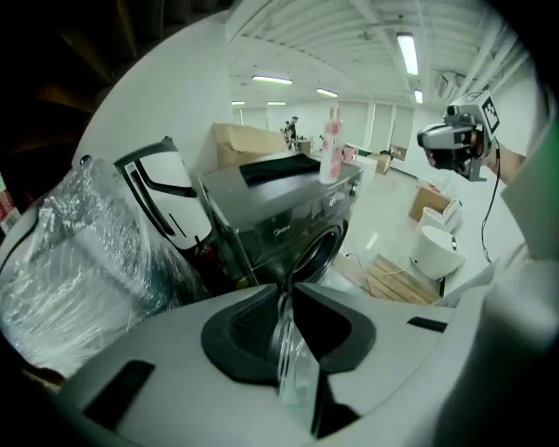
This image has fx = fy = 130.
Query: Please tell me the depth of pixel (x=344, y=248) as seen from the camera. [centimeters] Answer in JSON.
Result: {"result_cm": 153.8}
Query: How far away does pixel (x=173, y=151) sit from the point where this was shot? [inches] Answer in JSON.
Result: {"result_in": 27.6}
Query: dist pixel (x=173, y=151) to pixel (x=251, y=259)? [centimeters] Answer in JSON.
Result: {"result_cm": 97.5}
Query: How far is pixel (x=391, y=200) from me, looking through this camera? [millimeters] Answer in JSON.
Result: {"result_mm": 2517}
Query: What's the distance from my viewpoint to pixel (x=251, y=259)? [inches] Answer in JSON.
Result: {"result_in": 12.3}
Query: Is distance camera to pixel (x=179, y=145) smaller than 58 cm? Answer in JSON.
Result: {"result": false}
